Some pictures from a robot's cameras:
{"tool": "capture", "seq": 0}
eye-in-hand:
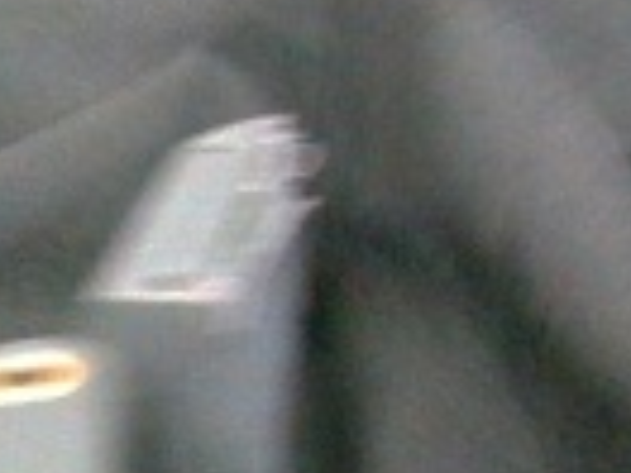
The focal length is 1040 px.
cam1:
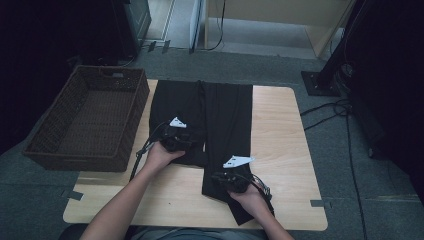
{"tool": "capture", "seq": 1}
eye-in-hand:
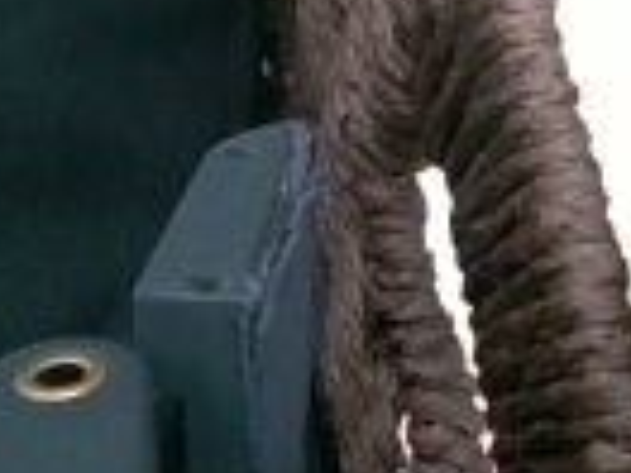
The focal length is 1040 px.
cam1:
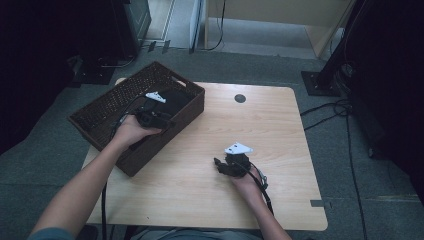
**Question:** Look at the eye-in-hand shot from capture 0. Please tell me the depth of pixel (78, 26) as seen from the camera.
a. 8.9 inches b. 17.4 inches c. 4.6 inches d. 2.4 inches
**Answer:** c.

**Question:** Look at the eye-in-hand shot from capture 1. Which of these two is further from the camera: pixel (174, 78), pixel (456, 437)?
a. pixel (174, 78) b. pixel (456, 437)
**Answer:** a.

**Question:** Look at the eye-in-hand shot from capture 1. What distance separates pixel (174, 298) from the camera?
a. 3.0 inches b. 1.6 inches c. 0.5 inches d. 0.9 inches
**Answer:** a.

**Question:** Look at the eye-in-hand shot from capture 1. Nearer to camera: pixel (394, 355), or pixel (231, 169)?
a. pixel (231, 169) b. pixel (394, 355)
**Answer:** a.

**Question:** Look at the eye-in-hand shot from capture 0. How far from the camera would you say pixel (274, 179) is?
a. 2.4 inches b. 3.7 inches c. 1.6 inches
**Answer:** b.

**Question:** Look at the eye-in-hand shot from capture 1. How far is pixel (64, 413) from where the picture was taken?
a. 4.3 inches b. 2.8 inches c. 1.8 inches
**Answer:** b.

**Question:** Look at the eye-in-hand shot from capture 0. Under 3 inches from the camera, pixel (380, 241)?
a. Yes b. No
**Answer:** b.

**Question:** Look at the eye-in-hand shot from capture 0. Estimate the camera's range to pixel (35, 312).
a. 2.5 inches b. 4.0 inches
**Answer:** b.

